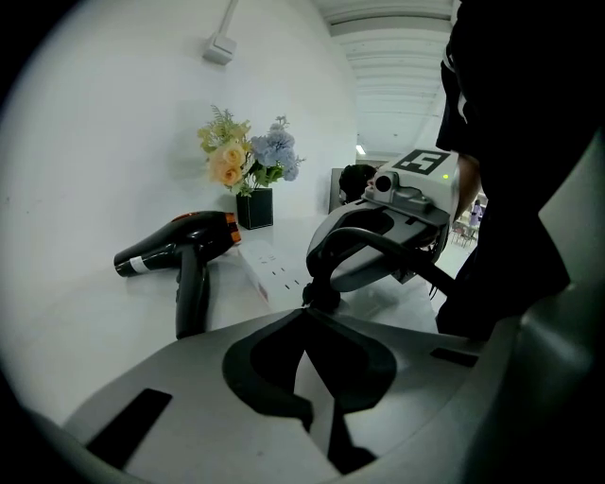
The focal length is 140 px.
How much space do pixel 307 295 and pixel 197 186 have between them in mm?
412

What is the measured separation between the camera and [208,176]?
1.133ft

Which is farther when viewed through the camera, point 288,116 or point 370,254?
point 288,116

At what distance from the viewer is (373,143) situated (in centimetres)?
356.6

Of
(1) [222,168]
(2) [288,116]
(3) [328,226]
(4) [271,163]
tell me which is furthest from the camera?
(2) [288,116]

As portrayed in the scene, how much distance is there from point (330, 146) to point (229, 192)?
96.8cm

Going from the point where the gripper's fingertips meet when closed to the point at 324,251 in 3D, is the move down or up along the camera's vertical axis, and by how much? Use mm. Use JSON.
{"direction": "up", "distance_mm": 45}

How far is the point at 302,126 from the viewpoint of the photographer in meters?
0.656

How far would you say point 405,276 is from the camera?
0.533 ft

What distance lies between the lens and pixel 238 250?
0.744 feet

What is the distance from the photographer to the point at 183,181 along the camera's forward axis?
0.292m

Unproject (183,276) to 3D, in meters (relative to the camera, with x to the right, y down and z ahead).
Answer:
(-0.142, 0.042, 0.137)

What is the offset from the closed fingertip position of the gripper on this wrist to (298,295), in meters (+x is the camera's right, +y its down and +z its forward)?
(-0.014, 0.007, 0.043)

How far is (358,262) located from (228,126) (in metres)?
0.373

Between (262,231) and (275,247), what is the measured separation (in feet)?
0.400

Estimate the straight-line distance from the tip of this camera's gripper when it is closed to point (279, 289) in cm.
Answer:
5.9

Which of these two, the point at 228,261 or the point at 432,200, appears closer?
the point at 432,200

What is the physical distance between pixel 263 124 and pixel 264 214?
37.4 cm

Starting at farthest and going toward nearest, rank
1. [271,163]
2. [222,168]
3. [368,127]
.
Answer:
1. [368,127]
2. [271,163]
3. [222,168]

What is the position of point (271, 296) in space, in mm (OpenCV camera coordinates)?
(-35, 61, 151)

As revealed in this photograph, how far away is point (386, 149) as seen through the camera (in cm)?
376.5

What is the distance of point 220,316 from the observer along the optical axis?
0.139 metres

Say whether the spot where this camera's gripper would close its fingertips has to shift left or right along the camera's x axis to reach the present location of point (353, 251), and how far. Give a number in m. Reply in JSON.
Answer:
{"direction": "right", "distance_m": 0.031}

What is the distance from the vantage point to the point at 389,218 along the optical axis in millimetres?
129

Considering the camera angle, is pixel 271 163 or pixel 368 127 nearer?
pixel 271 163

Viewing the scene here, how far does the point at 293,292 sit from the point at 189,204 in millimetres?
374

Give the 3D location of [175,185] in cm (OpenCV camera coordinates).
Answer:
(-32.4, -14.1, 27.5)
